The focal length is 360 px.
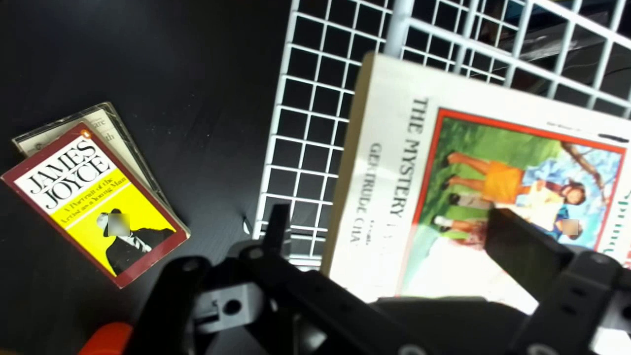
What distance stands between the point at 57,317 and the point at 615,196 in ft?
1.909

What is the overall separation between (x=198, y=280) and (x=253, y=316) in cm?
2.5

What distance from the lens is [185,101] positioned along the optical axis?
46.9cm

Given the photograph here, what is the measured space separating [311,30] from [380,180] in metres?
0.430

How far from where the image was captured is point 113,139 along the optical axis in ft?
1.430

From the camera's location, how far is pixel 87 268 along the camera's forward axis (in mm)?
464

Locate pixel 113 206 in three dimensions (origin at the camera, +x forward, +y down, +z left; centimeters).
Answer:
(43.6, 3.4, 24.6)

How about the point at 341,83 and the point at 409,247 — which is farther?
the point at 341,83

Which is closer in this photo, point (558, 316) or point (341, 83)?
point (558, 316)

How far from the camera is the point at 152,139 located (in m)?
0.464

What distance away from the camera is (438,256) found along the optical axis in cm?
15.0

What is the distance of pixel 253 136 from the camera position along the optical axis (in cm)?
50.7

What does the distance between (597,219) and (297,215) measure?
411mm

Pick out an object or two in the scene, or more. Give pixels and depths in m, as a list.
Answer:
- book (469, 187): 0.148 m

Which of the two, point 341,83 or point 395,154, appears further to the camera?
point 341,83

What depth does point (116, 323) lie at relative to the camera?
483 millimetres

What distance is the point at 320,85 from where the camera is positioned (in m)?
0.517

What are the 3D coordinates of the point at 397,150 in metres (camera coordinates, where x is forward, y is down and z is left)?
(0.133, -0.010, -0.029)
